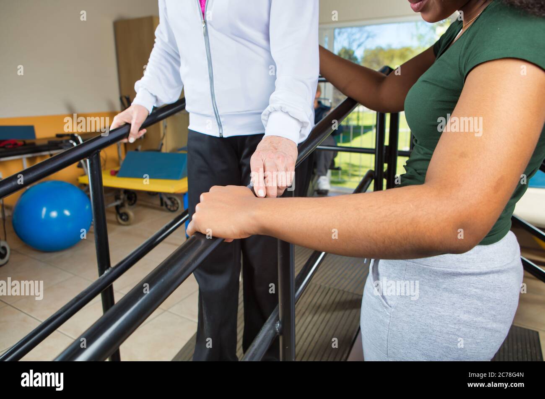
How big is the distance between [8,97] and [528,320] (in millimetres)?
5519

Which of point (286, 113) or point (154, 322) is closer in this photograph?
point (286, 113)

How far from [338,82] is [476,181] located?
85 centimetres

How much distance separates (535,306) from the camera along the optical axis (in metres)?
2.48

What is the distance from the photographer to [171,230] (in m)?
1.45

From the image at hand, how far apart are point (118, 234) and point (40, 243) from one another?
80cm

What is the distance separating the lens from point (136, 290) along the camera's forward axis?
47 centimetres

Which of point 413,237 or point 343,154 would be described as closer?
point 413,237

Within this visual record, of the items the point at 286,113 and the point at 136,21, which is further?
the point at 136,21

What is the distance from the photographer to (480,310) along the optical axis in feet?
2.57

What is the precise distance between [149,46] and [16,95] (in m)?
1.85

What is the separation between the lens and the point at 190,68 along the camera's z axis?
115 centimetres

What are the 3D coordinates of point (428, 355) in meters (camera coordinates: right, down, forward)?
(0.32, 0.32, 0.82)

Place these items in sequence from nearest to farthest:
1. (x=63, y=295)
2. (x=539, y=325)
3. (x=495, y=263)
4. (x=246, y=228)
(x=246, y=228) < (x=495, y=263) < (x=539, y=325) < (x=63, y=295)

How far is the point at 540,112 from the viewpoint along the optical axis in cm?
52

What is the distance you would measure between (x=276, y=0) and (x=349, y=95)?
39cm

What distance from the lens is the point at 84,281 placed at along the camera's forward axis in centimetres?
314

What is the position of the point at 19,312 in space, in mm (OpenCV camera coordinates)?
(-1707, 765, 2660)

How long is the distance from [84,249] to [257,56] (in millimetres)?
3323

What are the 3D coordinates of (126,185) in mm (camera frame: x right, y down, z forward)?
(-1580, -155, 4270)

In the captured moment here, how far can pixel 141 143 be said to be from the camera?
5.96m

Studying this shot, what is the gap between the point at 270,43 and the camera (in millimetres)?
1034

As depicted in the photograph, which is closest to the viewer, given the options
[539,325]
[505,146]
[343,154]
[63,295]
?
[505,146]
